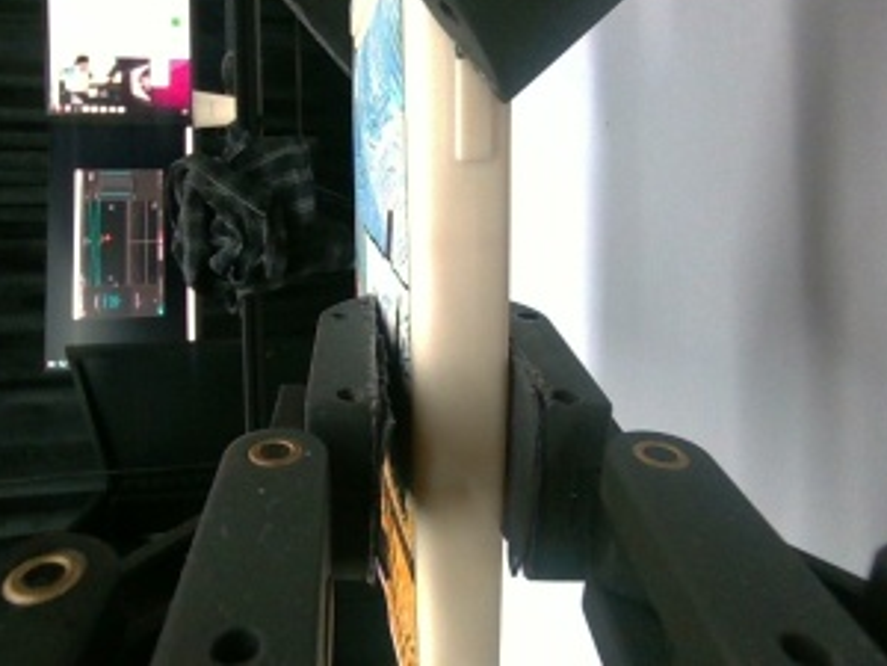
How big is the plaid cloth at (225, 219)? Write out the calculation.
True size ≈ 25.4 cm
Opposite edges: (172, 238), (317, 188)
Apparent size = √((317 − 172)² + (238 − 188)²) = 153 px
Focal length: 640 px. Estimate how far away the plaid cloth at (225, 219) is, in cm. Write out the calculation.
Distance from the camera = focal length × true size / apparent size = 640 × 25.4 / 153 = 106.2 cm
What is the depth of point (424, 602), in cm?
8.9
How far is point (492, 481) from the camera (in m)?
0.085
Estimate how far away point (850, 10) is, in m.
0.131
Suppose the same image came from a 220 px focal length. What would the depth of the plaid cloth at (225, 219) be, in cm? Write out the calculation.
Distance from the camera = focal length × true size / apparent size = 220 × 25.4 / 153 = 36.5 cm
